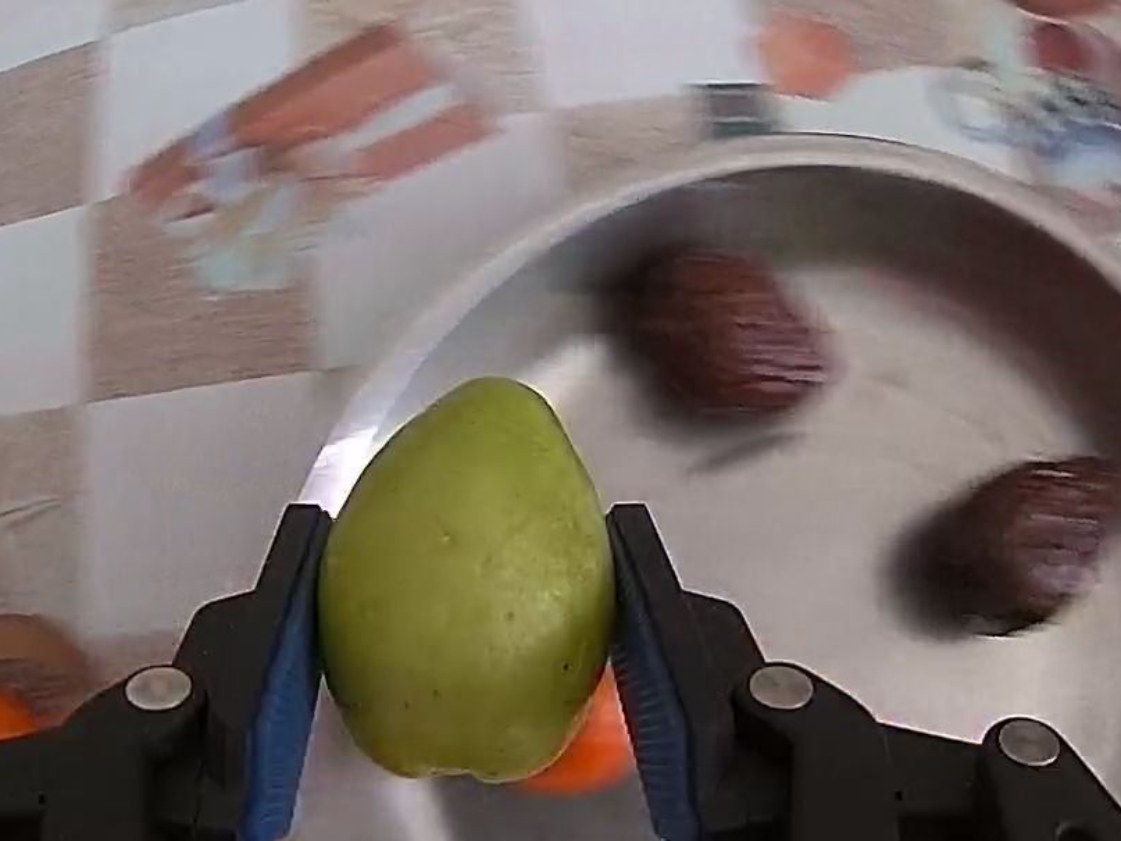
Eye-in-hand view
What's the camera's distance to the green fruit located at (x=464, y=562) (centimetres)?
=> approx. 9.3 centimetres
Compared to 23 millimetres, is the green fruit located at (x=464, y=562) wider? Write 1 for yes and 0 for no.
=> 1
